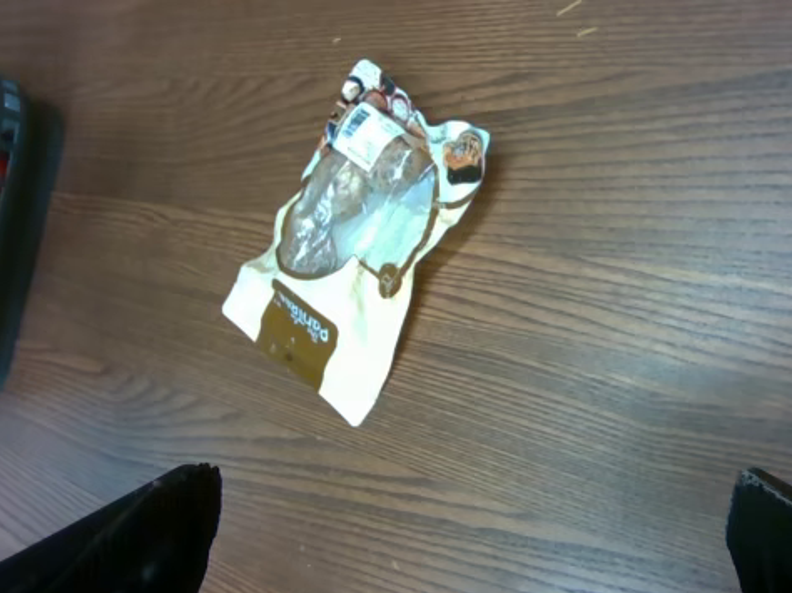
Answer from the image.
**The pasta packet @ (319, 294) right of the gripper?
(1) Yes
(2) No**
(2) No

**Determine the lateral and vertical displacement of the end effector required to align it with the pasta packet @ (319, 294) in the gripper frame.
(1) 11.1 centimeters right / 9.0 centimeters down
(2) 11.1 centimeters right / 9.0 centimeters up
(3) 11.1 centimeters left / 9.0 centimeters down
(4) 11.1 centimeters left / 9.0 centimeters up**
(3) 11.1 centimeters left / 9.0 centimeters down

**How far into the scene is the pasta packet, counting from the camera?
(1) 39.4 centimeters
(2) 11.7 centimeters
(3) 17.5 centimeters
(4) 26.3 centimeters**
(1) 39.4 centimeters

